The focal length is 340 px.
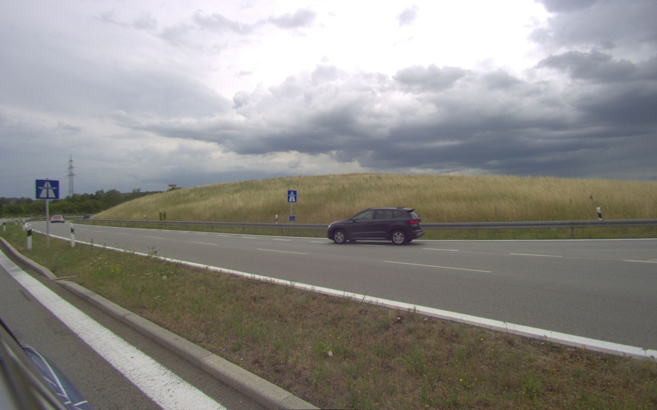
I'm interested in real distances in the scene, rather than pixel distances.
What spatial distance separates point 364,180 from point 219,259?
35111mm

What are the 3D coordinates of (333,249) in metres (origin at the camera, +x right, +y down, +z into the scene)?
(0.39, 1.73, 13.37)

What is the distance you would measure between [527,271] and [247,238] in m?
15.4

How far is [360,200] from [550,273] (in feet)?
80.5

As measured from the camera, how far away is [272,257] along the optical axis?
10.8 meters

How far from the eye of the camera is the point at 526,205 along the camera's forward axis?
22.1 metres

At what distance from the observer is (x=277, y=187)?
4933cm

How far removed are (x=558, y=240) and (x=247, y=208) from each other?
27103 mm

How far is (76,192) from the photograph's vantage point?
15.4 metres

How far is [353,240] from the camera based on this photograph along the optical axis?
1477cm

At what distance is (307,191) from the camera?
1605 inches

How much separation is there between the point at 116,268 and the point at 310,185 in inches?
1522

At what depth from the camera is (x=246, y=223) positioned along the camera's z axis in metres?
29.8

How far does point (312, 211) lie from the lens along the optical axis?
98.7 ft

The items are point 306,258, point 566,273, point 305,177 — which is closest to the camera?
point 566,273

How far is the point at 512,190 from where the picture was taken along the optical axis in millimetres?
27021

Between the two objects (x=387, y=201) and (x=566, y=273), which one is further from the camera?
(x=387, y=201)

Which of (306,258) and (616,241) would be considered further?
(616,241)

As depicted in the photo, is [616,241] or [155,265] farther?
[616,241]

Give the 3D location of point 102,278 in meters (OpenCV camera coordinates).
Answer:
(-4.90, 1.60, 7.56)

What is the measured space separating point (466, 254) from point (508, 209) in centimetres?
1236

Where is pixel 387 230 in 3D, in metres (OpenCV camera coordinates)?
(2.65, 1.08, 14.20)

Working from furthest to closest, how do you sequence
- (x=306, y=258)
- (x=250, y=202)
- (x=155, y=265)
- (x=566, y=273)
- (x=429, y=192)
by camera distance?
(x=250, y=202), (x=429, y=192), (x=306, y=258), (x=155, y=265), (x=566, y=273)
